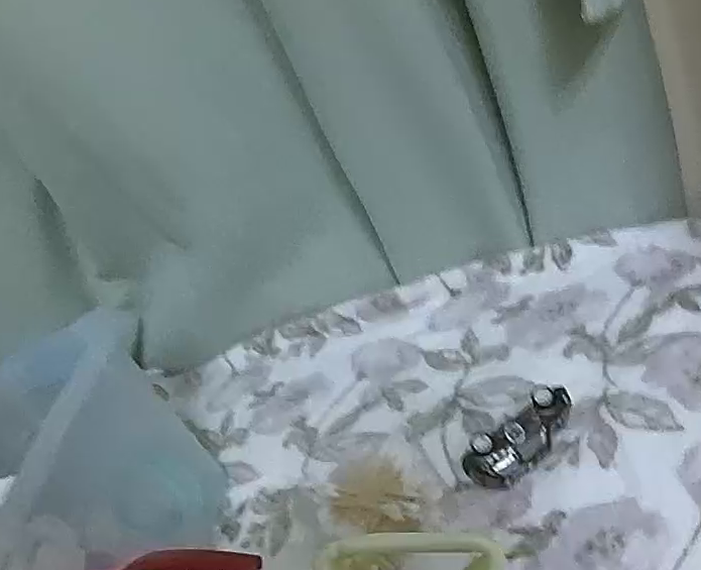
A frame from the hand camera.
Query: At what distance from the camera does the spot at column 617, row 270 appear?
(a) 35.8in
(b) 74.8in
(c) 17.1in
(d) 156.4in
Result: (c)
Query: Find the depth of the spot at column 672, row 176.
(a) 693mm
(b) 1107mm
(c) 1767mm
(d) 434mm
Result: (d)
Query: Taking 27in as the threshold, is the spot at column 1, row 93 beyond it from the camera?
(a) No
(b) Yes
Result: (a)
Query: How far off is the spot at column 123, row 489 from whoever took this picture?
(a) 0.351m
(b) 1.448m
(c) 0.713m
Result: (a)
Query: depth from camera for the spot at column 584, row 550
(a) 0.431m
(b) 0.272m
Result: (b)
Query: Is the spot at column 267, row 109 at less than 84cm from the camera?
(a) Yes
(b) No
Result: (a)
